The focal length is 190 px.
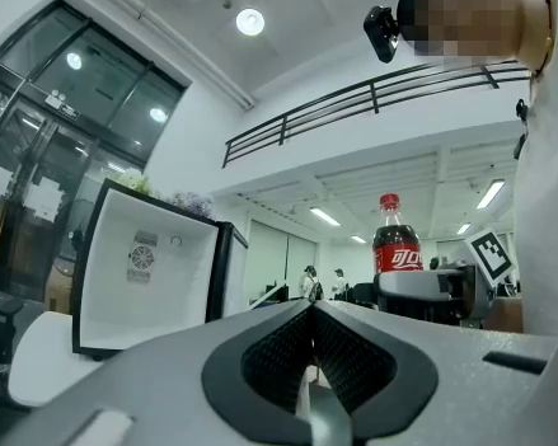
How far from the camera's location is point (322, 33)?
8.870 ft

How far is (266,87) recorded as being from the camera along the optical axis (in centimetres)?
385.6

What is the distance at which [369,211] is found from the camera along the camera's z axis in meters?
3.896

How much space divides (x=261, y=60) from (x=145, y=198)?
15.140 ft

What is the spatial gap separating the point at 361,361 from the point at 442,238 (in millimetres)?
6776

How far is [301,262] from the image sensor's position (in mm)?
6251

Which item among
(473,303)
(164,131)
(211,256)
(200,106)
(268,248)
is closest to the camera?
(473,303)

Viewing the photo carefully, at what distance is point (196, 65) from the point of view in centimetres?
331.1

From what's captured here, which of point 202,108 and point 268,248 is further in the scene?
point 268,248

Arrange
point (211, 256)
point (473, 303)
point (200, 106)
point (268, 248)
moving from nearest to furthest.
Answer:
point (473, 303)
point (211, 256)
point (200, 106)
point (268, 248)

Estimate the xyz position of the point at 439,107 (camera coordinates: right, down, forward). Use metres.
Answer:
(1.704, -1.271, 1.420)

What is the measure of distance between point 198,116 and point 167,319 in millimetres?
4098

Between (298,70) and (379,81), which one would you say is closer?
(379,81)

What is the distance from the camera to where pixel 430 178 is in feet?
7.843

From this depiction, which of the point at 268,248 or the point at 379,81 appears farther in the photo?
the point at 268,248

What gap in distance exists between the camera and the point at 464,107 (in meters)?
1.215

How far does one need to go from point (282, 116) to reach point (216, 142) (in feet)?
5.278

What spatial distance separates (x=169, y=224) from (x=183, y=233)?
0.320 ft

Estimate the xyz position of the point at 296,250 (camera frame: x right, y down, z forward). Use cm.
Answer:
(55.9, 90.9, 616.1)

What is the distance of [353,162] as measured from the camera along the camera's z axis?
215.8cm

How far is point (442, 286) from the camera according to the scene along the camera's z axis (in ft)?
0.521

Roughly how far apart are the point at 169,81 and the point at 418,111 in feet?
15.544

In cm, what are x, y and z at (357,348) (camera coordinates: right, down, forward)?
(3.1, 5.4, 6.9)
